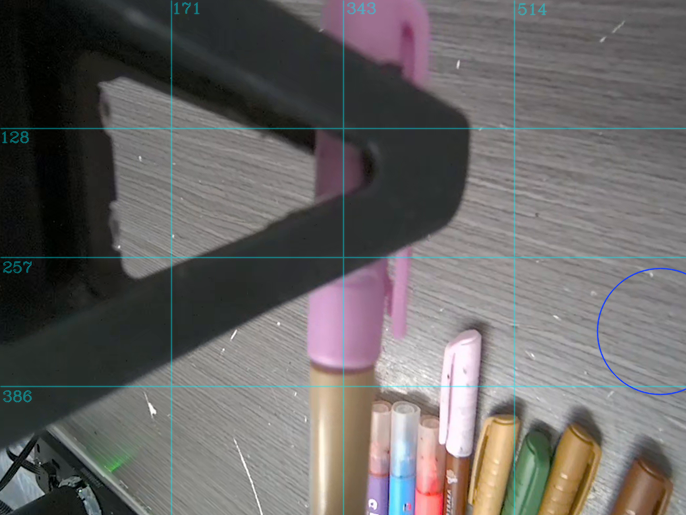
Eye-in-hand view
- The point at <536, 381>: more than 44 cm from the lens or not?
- No.
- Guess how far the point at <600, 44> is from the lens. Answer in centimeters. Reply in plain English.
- It's 17.2 cm away.
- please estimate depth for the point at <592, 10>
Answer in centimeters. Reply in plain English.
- About 17.3 cm.
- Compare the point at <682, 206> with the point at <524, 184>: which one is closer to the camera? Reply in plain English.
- The point at <682, 206>, I think.
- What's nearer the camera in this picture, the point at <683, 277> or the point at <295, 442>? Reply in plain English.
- The point at <683, 277>, by the look of it.
